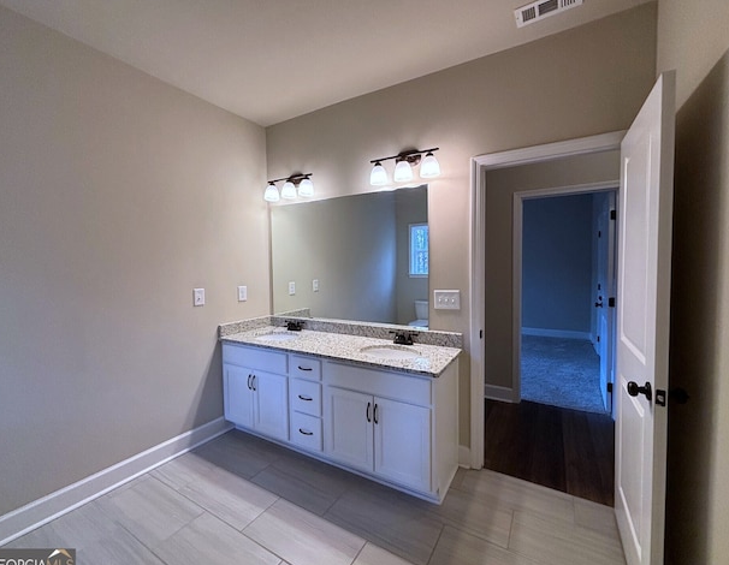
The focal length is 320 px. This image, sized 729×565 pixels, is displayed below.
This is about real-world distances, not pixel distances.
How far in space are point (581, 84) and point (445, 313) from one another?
1.51 metres

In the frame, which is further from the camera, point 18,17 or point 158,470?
point 158,470

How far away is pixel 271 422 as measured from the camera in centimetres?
239

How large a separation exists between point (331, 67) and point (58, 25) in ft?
4.77

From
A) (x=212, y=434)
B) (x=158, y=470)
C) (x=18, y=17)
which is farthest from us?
(x=212, y=434)

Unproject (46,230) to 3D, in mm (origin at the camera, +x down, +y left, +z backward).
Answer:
(-281, 1699, -1770)

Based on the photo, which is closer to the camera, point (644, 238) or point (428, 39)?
point (644, 238)

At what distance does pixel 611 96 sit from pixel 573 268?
4677mm

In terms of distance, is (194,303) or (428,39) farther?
(194,303)

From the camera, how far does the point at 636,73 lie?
161cm

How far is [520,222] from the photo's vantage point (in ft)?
10.1

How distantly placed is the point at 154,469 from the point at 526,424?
2.82m

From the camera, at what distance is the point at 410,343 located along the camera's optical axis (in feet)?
7.48

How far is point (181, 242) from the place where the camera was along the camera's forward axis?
2.37 m

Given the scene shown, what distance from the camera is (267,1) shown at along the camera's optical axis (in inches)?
61.8

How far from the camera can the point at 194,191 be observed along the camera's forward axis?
2.44 m

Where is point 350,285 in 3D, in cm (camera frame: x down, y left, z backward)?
(2, 11, -274)

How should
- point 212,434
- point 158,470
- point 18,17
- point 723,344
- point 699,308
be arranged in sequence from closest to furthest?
1. point 723,344
2. point 699,308
3. point 18,17
4. point 158,470
5. point 212,434

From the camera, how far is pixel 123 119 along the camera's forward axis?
80.9 inches

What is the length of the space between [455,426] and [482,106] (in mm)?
2051

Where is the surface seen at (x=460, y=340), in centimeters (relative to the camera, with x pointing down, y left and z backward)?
(39, -64, -214)

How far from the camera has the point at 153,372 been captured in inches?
88.7

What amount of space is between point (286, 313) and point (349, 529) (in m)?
1.79
